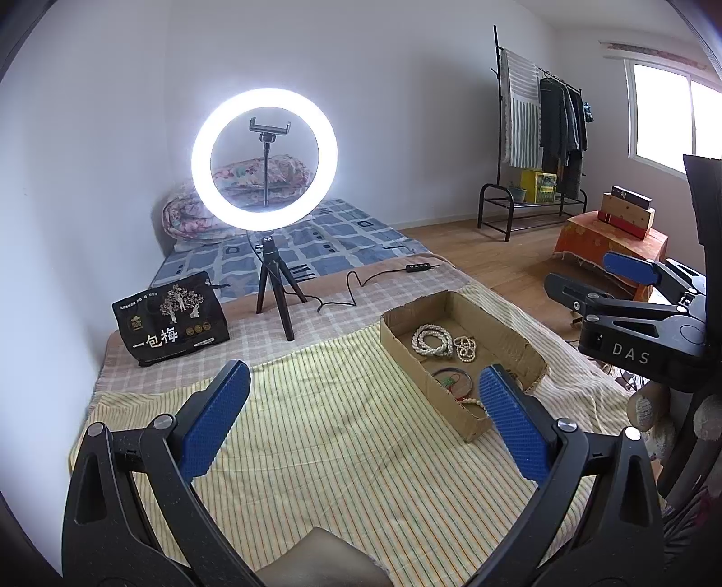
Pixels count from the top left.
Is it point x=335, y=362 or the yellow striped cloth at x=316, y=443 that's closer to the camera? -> The yellow striped cloth at x=316, y=443 is closer to the camera.
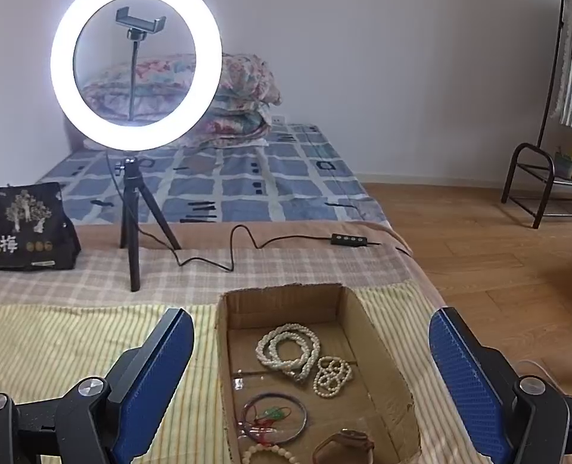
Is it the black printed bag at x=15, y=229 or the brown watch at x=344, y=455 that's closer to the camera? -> The brown watch is closer to the camera.
